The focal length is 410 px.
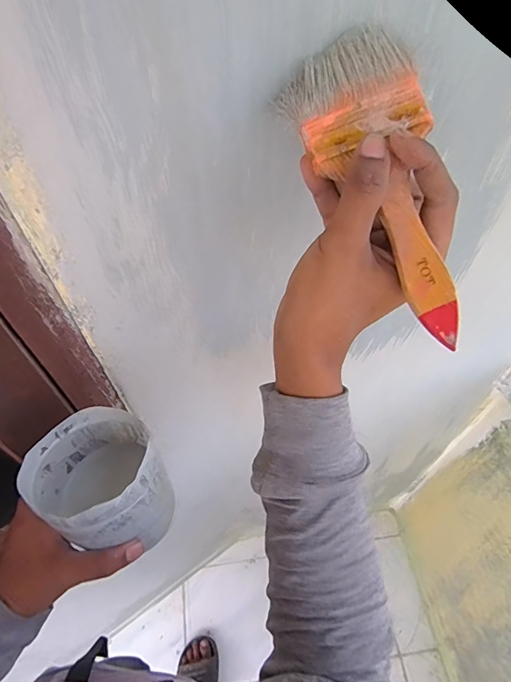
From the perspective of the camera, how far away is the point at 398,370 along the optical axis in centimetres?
62.7

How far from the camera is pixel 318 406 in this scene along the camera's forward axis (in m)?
0.251

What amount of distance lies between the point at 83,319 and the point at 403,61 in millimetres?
292

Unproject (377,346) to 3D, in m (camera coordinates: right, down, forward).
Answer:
(0.160, 0.007, 0.544)

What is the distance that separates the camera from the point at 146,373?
1.482ft

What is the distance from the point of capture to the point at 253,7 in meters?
0.228

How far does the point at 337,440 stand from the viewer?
25.6cm

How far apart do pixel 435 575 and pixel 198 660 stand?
2.262ft

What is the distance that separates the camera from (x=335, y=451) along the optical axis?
0.841 feet

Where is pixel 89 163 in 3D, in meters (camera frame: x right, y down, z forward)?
(-0.106, -0.113, 0.264)

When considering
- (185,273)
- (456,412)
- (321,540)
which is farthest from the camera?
(456,412)

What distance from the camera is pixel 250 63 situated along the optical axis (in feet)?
0.817

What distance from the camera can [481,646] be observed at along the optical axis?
962mm

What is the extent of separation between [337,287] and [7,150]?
200 millimetres

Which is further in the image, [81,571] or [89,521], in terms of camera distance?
[81,571]

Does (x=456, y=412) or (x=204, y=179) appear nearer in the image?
(x=204, y=179)

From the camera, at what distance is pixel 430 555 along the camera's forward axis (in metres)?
1.175

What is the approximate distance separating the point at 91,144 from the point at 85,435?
217 mm

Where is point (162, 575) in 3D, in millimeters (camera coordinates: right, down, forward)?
(-280, 705, 1250)

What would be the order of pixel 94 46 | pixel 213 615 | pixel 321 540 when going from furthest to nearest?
1. pixel 213 615
2. pixel 321 540
3. pixel 94 46

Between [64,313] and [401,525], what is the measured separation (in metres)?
1.319

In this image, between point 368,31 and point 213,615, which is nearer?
point 368,31

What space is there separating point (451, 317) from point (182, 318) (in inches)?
10.56
